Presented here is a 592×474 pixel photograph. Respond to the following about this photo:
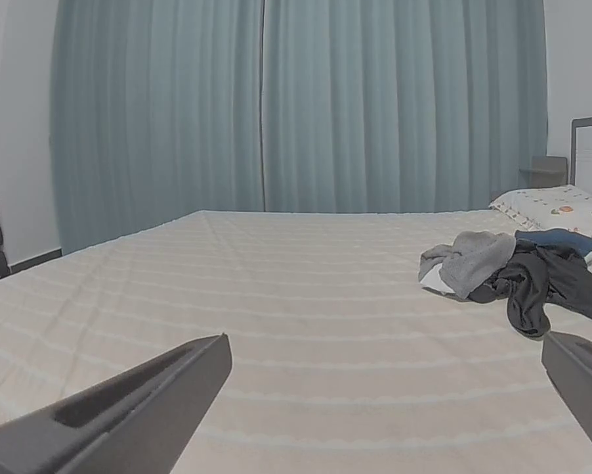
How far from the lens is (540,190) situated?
130.8 cm

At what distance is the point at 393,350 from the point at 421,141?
149.8cm

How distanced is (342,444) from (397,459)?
6.4 cm

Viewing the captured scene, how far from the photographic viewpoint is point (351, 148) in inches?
71.79

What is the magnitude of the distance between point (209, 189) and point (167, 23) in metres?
1.059

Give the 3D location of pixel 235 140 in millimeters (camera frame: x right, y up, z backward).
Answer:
(-358, 542, -1941)

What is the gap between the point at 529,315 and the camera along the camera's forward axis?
52.9 cm

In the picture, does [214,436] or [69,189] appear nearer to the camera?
[214,436]

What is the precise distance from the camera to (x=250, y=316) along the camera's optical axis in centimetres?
67.9

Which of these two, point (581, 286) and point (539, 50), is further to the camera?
point (539, 50)

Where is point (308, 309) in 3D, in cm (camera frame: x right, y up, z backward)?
(2.2, -14.5, -69.7)

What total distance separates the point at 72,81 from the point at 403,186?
232.3 cm

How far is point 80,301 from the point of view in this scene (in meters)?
0.749

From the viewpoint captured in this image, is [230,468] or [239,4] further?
[239,4]

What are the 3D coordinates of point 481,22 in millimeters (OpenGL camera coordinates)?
(1013, 1211, -1487)

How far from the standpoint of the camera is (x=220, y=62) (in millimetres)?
1849

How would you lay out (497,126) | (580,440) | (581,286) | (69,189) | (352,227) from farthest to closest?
(69,189) > (497,126) > (352,227) > (581,286) > (580,440)

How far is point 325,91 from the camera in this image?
5.817ft

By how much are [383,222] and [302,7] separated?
130.6cm

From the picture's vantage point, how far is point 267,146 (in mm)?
1918

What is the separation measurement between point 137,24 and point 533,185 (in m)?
2.648

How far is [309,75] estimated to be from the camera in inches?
69.64

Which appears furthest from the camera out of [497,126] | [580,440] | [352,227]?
[497,126]
